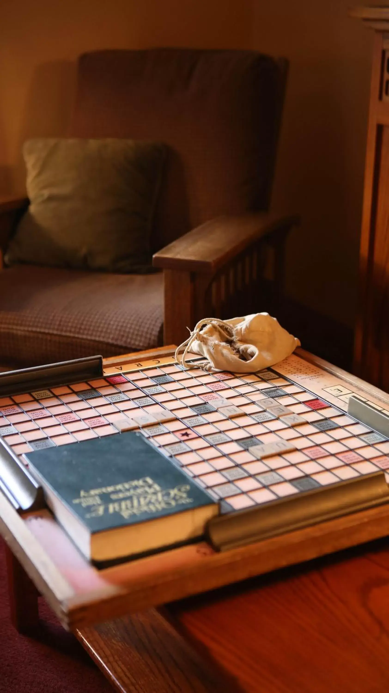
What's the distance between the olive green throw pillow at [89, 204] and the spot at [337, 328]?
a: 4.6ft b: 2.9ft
b

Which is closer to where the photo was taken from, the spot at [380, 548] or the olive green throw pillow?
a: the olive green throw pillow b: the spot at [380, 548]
b

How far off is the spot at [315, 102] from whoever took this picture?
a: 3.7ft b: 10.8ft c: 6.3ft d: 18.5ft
b

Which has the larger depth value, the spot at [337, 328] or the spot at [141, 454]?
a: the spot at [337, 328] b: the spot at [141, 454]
a

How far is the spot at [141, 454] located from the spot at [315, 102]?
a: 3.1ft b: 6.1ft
b

